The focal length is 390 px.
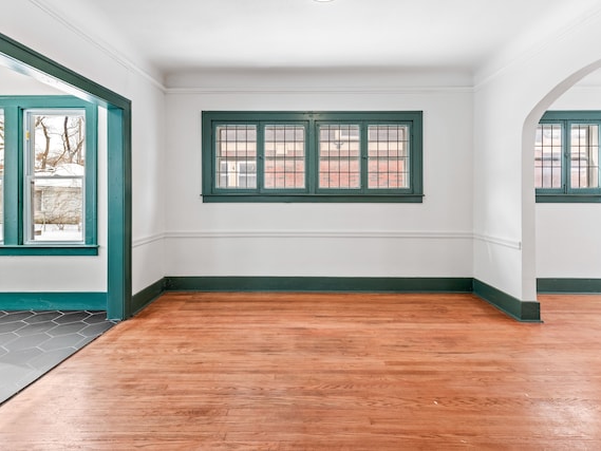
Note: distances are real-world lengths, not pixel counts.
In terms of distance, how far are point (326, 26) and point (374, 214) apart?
8.01 feet

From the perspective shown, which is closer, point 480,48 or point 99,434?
point 99,434

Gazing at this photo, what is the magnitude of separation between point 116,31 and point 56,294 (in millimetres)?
2904

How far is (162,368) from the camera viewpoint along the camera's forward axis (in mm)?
2917

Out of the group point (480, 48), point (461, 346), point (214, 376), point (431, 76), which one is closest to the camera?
point (214, 376)

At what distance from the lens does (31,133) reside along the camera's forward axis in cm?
454

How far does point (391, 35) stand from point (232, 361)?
11.1 feet

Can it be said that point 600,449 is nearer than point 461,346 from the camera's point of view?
Yes

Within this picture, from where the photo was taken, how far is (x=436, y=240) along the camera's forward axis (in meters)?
5.25

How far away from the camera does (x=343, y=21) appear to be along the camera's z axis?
11.9ft

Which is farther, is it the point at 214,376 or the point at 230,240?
the point at 230,240

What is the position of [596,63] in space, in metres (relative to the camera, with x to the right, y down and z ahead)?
(2.35, -1.28, 3.11)

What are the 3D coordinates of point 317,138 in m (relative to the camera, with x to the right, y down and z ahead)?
(0.23, -1.16, 5.30)

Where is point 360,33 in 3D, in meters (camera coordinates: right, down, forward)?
(0.59, -1.90, 3.88)

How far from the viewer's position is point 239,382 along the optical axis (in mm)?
2671

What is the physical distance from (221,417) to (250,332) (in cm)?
150

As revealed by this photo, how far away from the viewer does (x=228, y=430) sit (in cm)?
211

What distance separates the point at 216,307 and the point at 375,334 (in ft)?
6.25

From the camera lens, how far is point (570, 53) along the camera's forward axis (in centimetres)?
332

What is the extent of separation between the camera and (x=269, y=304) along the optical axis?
4702 mm

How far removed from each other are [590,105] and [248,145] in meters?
4.51

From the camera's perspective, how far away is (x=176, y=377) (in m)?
2.75

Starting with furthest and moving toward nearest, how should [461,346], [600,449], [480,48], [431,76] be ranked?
[431,76]
[480,48]
[461,346]
[600,449]
